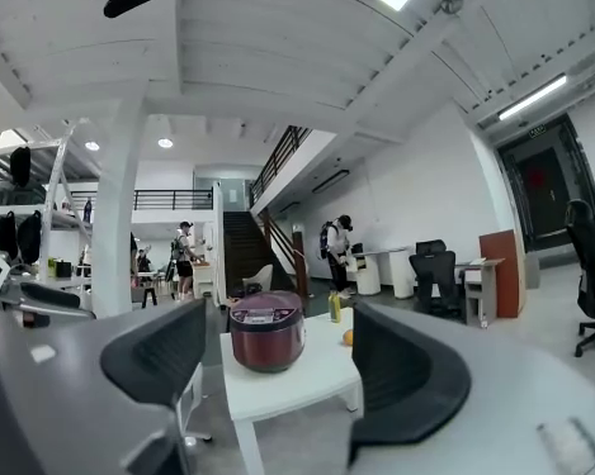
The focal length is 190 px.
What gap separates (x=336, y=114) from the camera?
2.049 metres

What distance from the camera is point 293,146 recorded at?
142.28 inches

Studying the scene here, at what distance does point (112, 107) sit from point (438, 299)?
12.840 feet

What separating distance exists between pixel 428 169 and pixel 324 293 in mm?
2848

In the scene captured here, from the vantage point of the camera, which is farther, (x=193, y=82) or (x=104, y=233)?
(x=193, y=82)

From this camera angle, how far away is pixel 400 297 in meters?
2.718

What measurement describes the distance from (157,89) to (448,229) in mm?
3791

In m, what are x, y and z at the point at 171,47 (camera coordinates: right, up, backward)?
(-0.890, 1.360, -0.789)

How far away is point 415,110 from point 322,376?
317.3 centimetres

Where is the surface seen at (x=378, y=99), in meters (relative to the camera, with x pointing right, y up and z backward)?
(0.972, 1.536, -1.772)

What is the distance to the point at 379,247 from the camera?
337.7cm

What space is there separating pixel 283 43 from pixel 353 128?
136.7 centimetres

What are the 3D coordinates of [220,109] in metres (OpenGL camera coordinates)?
(-0.761, 1.273, -1.543)

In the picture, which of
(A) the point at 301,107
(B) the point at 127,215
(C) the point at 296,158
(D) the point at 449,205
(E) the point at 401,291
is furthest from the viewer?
(C) the point at 296,158

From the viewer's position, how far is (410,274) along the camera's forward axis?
269.8cm

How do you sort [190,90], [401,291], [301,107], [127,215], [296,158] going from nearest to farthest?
1. [127,215]
2. [190,90]
3. [301,107]
4. [401,291]
5. [296,158]

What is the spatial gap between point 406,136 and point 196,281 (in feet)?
14.483

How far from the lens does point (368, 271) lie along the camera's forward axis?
10.600 feet

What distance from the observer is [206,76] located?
131.0 centimetres

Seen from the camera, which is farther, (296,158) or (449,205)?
(296,158)

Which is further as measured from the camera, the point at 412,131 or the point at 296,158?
the point at 296,158

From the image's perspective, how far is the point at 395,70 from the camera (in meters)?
1.373

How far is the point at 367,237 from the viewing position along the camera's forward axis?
3.614 metres
